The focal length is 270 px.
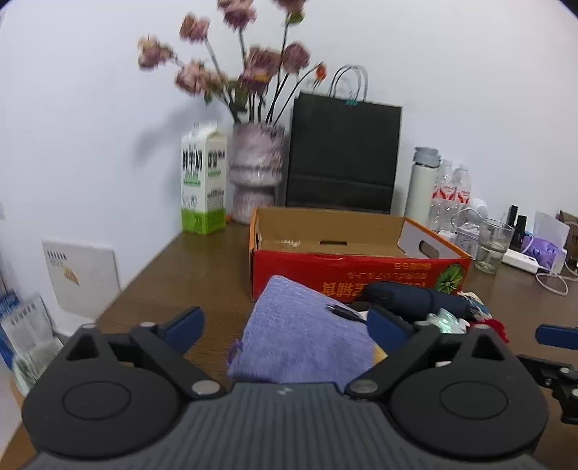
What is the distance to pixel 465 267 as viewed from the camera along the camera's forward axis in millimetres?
346

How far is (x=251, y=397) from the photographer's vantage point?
0.055 metres

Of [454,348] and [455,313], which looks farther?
[455,313]

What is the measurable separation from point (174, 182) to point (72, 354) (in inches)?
28.87

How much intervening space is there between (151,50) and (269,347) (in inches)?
23.42

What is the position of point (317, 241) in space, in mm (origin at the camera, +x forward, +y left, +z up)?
(549, -63, 1)

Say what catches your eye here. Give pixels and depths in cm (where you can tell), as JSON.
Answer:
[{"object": "pen", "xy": [344, 313], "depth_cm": 21.9}, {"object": "open red cardboard box", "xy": [357, 253]}, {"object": "black paper bag", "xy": [343, 156], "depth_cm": 59.3}, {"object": "milk carton", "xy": [204, 181], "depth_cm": 50.7}, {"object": "purple cloth", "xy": [299, 336], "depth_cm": 17.3}]

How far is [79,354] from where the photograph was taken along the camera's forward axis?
0.220ft

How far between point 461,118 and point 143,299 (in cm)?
91.8

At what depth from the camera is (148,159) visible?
0.695 metres

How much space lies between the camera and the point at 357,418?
0.157 ft

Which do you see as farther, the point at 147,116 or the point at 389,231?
the point at 147,116

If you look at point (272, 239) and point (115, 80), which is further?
point (115, 80)

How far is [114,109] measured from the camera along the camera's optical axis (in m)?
0.635

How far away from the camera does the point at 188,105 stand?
645 millimetres

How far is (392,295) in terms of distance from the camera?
10.65 inches

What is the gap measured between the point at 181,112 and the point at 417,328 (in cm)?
76.6

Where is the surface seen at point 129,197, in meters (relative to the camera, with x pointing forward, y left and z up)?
(0.732, 0.489, 0.139)
